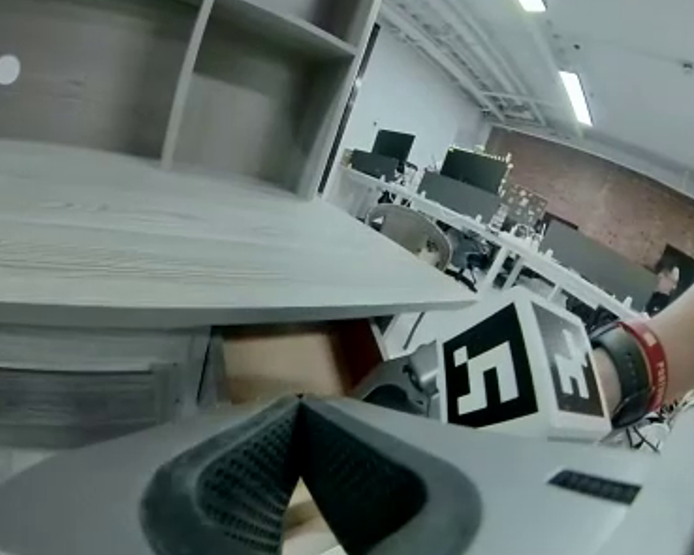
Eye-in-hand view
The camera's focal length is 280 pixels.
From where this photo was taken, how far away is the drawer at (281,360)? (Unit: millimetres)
293mm
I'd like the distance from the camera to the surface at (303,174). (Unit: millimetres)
497mm
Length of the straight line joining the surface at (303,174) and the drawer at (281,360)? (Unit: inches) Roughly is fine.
14in
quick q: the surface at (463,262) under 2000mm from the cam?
no
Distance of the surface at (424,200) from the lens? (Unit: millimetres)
2485mm
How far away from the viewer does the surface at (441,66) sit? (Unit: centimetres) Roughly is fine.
326cm
